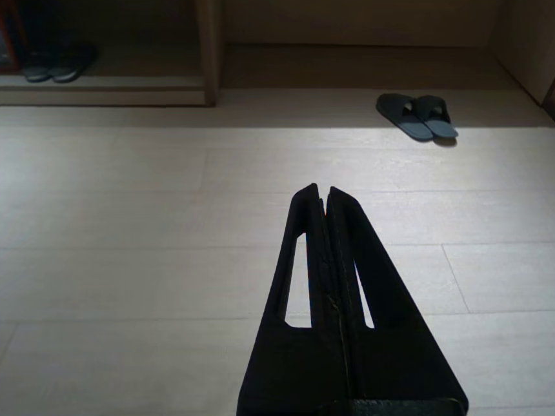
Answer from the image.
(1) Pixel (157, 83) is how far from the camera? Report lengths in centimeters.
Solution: Around 141.6 cm
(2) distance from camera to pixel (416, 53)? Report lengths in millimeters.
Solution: Around 1791 mm
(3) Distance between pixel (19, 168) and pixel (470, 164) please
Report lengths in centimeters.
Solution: Around 130.6 cm
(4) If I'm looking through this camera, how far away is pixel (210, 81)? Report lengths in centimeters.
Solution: Around 138.9 cm
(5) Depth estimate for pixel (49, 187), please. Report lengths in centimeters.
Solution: Around 113.0 cm
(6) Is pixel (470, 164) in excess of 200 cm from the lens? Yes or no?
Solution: No
